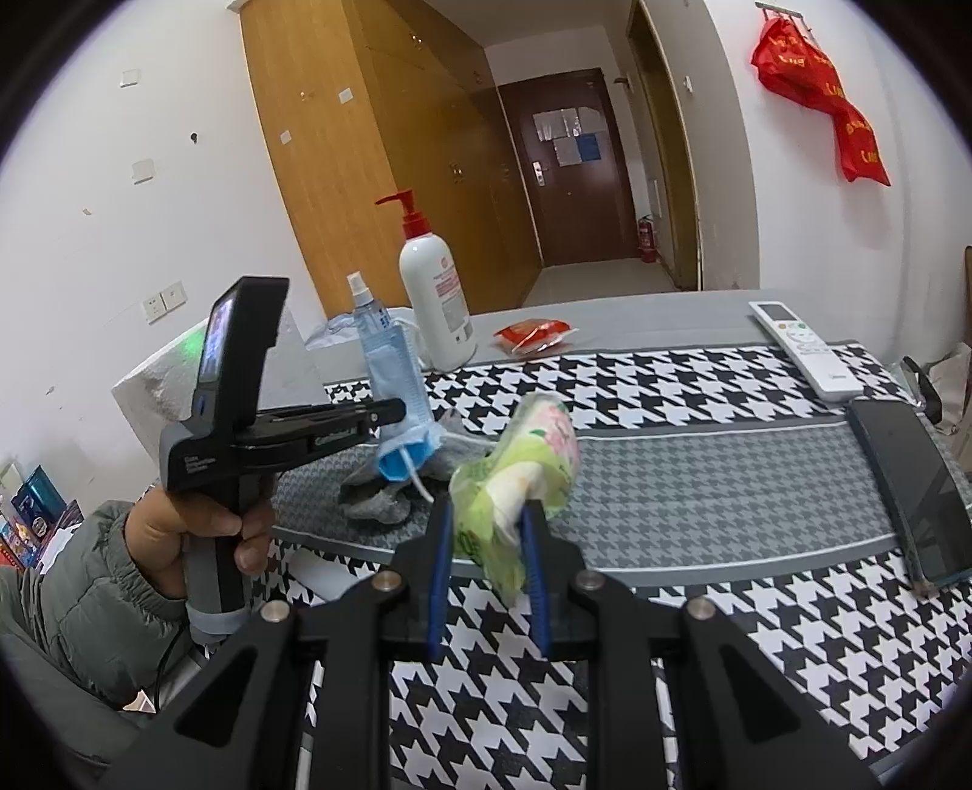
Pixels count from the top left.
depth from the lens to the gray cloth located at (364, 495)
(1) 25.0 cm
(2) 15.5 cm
(1)
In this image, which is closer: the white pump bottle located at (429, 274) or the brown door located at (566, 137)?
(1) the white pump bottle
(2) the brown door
(1)
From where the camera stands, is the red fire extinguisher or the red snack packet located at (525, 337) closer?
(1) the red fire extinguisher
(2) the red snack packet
(2)
